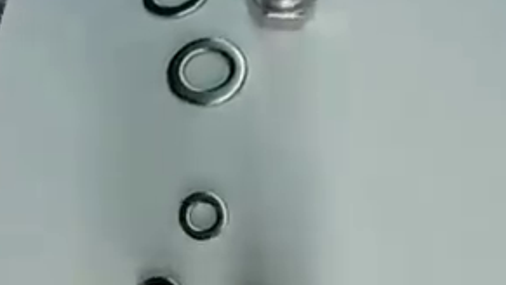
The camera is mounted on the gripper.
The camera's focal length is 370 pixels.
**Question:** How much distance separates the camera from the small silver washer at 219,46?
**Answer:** Looks like 16.7 cm.

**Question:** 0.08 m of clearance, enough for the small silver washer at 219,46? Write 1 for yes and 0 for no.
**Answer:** 1

